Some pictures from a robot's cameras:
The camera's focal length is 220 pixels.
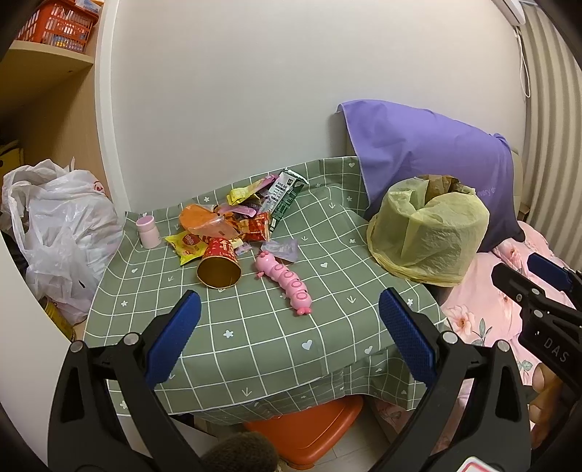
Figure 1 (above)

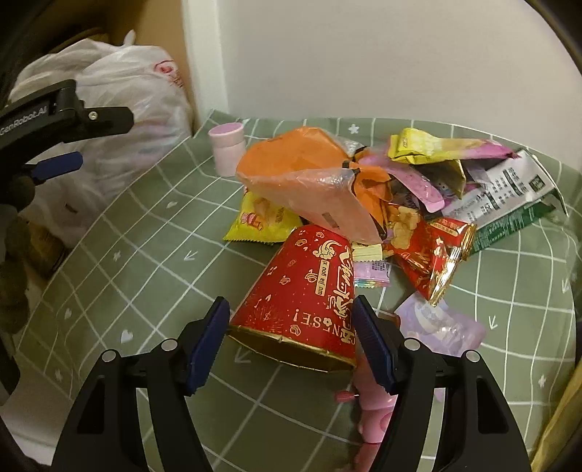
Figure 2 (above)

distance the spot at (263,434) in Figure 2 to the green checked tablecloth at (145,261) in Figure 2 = 20 cm
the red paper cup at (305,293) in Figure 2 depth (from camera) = 11 cm
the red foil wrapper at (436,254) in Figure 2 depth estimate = 14 cm
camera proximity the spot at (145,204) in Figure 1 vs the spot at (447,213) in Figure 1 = the spot at (447,213) in Figure 1
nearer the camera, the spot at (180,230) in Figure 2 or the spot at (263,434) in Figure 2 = the spot at (263,434) in Figure 2
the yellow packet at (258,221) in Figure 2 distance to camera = 21 cm
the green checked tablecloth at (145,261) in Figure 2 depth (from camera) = 20 cm
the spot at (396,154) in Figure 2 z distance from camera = 17 cm
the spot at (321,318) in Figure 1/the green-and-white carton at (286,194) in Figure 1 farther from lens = the green-and-white carton at (286,194) in Figure 1
